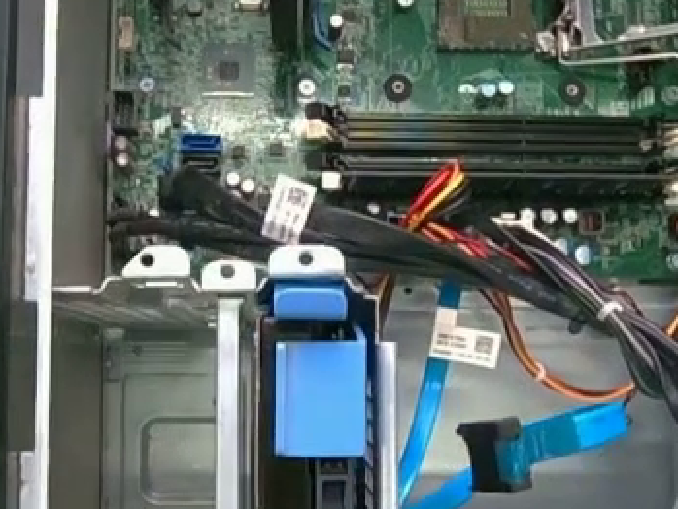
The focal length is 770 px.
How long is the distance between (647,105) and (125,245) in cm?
22.8

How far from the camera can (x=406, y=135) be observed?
321mm

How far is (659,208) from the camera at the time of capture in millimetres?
334

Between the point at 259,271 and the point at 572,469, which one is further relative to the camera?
the point at 572,469

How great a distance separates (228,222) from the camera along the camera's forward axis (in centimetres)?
26.0

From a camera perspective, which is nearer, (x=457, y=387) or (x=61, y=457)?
(x=61, y=457)

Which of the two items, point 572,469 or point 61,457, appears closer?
point 61,457

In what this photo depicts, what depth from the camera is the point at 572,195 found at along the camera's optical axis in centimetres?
32.6

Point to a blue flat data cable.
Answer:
[509,451]

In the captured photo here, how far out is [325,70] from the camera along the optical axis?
332 millimetres

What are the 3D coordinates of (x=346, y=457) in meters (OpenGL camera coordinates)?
(0.002, -0.047, -0.174)

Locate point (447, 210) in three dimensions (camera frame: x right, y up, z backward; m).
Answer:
(0.036, 0.014, -0.262)

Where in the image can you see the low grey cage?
(160, 463)

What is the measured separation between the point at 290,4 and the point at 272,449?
0.163 metres

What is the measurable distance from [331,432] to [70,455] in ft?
0.433

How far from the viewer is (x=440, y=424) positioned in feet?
1.082

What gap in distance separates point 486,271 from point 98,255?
0.479 ft

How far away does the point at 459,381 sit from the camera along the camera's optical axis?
1.092 feet

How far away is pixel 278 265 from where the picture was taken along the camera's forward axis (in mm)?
175
